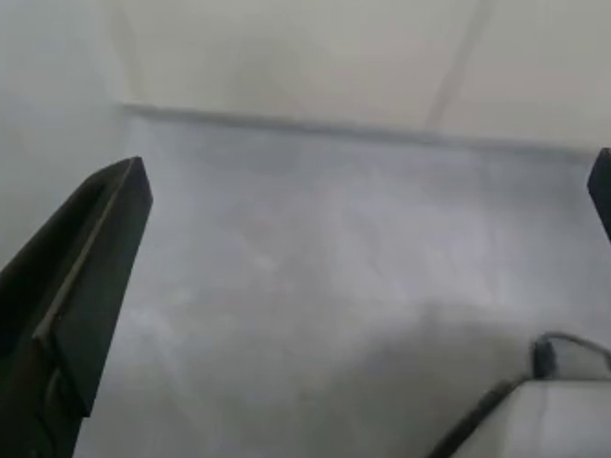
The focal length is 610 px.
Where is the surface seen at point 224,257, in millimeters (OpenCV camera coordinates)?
(-116, 39, 861)

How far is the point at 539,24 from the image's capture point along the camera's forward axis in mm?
629

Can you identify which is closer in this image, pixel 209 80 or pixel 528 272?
pixel 209 80

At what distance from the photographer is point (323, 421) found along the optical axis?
790 mm

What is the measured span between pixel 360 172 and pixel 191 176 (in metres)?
0.26

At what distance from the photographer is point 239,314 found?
2.741 feet

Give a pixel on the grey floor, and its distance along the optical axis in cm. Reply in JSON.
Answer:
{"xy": [292, 305], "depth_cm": 84.6}

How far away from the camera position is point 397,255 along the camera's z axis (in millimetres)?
882

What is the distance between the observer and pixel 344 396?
2.638 feet

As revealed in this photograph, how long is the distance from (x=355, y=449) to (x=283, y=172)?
403 mm

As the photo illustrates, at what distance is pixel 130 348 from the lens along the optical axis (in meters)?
0.80

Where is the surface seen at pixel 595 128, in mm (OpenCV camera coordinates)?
(397, -138, 802)

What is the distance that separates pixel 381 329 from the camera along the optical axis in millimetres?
844

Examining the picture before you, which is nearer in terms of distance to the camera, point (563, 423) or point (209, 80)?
point (563, 423)

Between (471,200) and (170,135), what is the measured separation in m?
0.47

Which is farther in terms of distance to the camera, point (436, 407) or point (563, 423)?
point (436, 407)

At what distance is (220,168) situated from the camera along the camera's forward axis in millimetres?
905

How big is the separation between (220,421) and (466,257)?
41.6 centimetres
